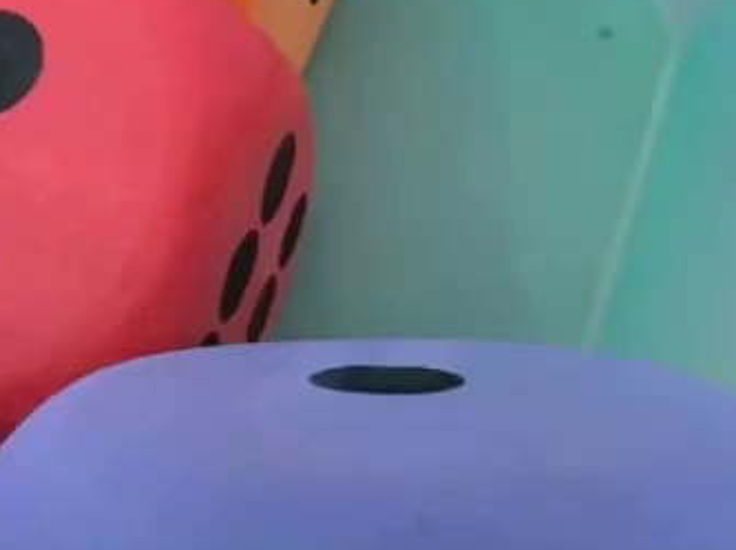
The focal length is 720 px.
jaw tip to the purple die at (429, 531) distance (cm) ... 5
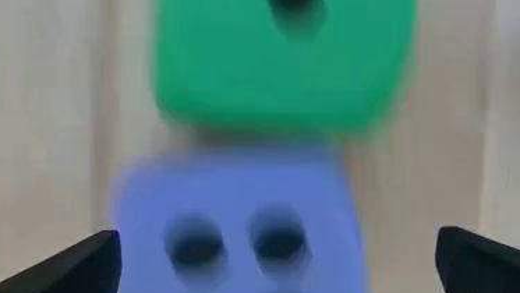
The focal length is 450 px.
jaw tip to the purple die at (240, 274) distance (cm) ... 2
